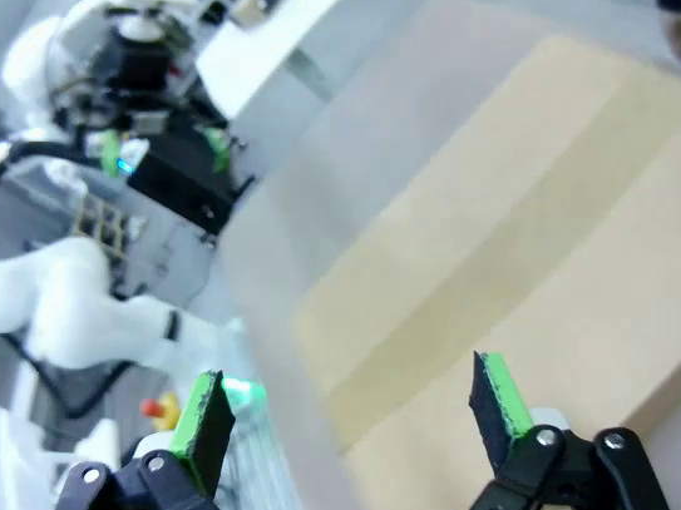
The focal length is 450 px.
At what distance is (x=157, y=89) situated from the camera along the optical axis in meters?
0.393

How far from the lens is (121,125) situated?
1.223 ft

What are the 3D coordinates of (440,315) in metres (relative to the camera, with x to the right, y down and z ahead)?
(0.065, 0.039, 0.290)

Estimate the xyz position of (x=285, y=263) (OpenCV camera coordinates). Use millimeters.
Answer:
(-77, 12, 638)

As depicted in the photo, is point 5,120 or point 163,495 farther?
point 5,120

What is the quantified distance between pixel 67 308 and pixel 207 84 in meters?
1.360

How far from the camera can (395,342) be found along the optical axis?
305 mm

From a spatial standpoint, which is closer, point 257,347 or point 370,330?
point 370,330

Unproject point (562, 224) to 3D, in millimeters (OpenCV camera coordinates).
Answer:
(134, -19, 255)

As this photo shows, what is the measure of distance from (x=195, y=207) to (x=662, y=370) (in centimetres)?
250.1

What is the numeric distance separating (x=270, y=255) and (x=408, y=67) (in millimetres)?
353

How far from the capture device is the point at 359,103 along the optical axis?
2.289 ft

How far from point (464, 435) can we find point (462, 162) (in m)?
0.200

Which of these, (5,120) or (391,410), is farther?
(5,120)

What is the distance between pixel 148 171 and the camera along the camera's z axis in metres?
2.252

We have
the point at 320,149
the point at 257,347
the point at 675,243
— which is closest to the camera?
the point at 675,243

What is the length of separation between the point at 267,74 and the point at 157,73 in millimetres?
934

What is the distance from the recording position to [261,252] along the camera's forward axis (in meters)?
0.696

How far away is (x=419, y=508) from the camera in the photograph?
23.6 centimetres

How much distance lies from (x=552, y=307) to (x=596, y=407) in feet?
0.208

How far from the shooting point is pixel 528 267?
261 millimetres

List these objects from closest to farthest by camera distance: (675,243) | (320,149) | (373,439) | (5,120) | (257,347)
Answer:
1. (675,243)
2. (373,439)
3. (257,347)
4. (320,149)
5. (5,120)

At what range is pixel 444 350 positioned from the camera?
0.277m
